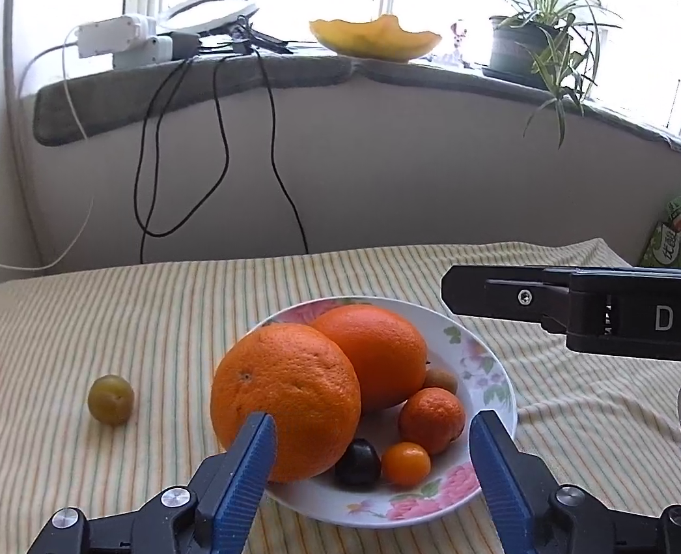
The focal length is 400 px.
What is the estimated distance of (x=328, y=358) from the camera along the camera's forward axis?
167 millimetres

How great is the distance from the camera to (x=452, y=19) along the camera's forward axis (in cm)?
108.6

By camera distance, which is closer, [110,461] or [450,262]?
[110,461]

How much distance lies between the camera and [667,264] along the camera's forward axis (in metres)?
0.671

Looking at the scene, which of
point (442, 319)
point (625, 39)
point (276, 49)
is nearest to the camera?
point (442, 319)

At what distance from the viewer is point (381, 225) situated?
571 millimetres

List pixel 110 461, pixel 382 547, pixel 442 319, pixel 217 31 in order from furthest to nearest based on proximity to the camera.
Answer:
pixel 217 31 > pixel 442 319 > pixel 110 461 > pixel 382 547

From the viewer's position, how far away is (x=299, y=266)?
388 mm

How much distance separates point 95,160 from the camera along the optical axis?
426mm

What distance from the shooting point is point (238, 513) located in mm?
77

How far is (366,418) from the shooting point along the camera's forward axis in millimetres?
231

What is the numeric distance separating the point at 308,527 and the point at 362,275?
0.245 metres

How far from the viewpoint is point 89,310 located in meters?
0.312

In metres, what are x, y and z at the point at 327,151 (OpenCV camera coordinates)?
(-0.018, -0.160, 0.495)

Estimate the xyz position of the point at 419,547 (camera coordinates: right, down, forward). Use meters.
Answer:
(0.038, 0.137, 0.167)

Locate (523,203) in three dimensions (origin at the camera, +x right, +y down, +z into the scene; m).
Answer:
(0.294, -0.126, 0.597)

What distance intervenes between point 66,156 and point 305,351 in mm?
463

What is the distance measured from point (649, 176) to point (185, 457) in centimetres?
88.0

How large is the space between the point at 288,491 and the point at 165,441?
0.318 ft

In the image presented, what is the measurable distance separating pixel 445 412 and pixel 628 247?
2.592ft

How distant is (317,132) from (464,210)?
252 millimetres

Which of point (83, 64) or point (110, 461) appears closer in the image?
point (110, 461)

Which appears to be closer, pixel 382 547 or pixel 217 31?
pixel 382 547
